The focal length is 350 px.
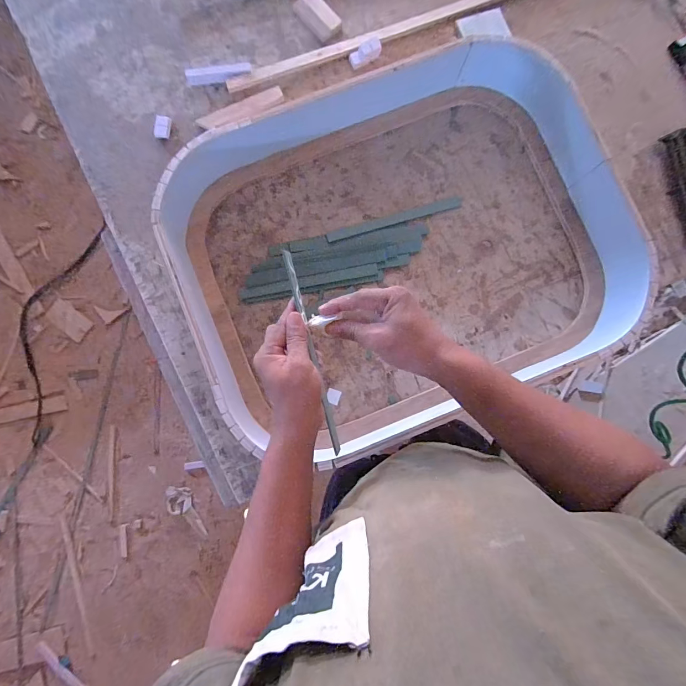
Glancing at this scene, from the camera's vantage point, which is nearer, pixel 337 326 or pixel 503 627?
pixel 503 627

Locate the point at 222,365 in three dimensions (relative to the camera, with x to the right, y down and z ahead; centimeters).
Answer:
(-18.9, 3.5, 54.4)

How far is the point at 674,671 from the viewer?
0.142 metres

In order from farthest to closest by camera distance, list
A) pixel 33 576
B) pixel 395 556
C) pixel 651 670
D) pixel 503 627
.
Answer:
1. pixel 33 576
2. pixel 395 556
3. pixel 503 627
4. pixel 651 670

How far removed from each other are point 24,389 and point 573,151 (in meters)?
1.864

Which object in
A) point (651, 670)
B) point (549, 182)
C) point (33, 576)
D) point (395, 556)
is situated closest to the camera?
point (651, 670)

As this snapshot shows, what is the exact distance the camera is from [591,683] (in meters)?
0.149

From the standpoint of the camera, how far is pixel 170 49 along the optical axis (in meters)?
0.645

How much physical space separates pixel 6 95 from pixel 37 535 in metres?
1.759

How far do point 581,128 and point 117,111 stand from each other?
0.798 m

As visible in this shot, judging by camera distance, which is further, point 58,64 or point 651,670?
point 58,64

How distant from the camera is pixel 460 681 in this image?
176 mm

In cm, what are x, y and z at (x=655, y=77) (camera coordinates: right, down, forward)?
(55.6, -47.3, 61.7)

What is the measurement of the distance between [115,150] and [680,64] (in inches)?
40.47

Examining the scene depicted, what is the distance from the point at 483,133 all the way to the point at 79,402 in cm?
162.7

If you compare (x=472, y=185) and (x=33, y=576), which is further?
(x=33, y=576)

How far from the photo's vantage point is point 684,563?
19.2 cm

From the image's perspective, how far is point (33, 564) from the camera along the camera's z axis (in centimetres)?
128.4

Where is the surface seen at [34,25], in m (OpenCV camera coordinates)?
(-0.569, -0.587, 0.639)

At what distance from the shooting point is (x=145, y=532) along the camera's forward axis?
1.346 meters

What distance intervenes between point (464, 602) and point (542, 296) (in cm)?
54.7

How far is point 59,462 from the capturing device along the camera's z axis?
133.7cm

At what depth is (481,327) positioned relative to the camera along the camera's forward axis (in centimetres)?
61.0
